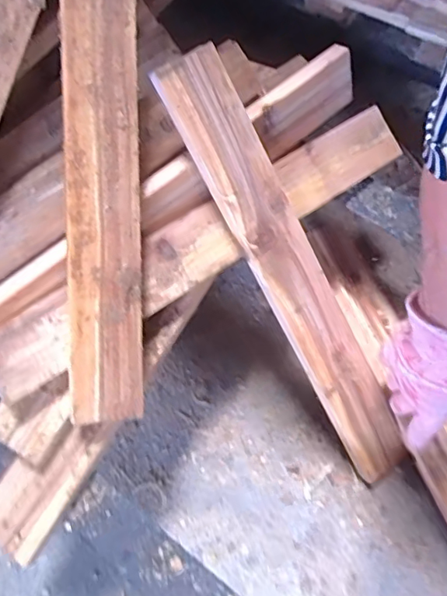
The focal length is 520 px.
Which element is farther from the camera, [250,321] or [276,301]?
[250,321]

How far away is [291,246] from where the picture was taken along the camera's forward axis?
1.693 feet

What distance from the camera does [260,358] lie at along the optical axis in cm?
68.9

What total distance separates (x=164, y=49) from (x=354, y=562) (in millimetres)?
616

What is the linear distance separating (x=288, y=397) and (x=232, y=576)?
0.214 m

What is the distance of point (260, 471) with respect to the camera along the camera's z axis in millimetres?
635

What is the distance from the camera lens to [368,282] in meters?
0.677

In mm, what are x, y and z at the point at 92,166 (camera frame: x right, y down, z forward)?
(-112, -112, 436)

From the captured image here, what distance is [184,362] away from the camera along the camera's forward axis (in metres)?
0.680

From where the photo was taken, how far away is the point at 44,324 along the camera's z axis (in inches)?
17.79

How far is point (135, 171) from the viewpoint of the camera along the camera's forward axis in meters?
0.452

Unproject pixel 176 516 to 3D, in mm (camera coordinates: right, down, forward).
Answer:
(-56, 258, 623)

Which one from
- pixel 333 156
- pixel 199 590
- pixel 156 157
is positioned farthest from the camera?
pixel 333 156

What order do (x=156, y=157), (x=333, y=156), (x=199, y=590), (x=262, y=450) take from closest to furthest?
(x=199, y=590) → (x=156, y=157) → (x=333, y=156) → (x=262, y=450)

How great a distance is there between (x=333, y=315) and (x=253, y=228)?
133 millimetres

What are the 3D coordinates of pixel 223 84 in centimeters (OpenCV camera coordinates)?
(0.0, -19.4, 46.5)

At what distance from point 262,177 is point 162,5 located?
319 millimetres

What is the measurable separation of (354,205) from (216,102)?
0.207m

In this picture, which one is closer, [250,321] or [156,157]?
[156,157]

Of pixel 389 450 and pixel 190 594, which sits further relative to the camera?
pixel 389 450

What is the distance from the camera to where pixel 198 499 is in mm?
629

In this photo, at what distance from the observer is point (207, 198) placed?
0.514 metres

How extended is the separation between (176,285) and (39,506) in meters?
0.229
